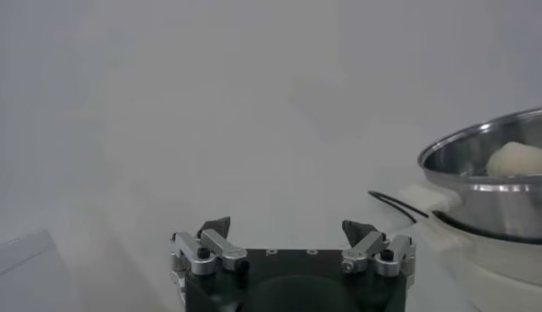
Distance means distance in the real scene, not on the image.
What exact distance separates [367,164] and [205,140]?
0.382m

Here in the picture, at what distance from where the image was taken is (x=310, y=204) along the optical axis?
0.669m

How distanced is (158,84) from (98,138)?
195mm

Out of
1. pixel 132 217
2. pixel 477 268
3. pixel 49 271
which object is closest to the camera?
pixel 477 268

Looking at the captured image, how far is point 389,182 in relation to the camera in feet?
2.157

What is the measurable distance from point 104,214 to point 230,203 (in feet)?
1.038

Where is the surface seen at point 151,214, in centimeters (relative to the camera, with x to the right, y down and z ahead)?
(-29.7, 14.1, 68.0)

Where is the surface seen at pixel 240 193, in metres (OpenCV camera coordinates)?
(-0.077, 0.087, 0.667)

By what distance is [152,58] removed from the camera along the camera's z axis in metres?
0.625

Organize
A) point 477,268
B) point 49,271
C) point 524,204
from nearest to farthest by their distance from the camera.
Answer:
point 524,204
point 477,268
point 49,271

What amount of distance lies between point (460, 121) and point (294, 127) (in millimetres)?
381

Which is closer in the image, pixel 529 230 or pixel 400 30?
pixel 529 230

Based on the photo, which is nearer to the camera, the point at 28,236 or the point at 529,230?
the point at 529,230

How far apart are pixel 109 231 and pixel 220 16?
0.580m

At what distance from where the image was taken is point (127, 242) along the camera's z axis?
0.692 meters

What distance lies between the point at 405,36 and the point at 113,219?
0.804m

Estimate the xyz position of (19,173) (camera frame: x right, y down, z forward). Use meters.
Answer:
(-0.614, 0.039, 0.670)

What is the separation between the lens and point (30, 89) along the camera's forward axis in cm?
64.1

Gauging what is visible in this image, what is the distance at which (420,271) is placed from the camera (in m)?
0.543

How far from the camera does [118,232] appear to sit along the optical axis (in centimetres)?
68.9

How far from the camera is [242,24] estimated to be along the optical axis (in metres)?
0.611

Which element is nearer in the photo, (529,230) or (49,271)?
(529,230)

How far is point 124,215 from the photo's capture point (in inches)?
26.84
